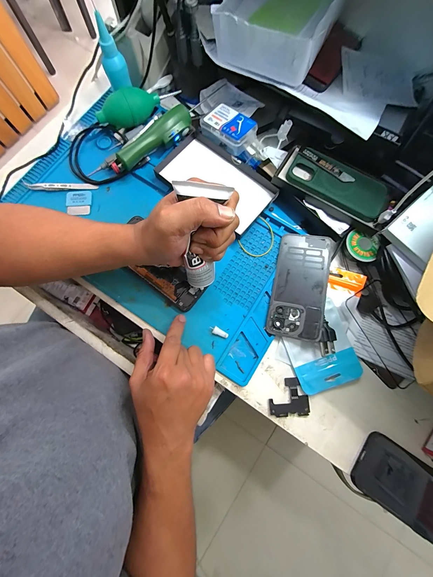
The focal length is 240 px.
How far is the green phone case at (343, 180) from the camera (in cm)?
36.0
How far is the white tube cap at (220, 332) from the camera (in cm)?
33.8
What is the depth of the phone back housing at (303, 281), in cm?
34.8
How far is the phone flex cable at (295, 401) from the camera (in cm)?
32.5
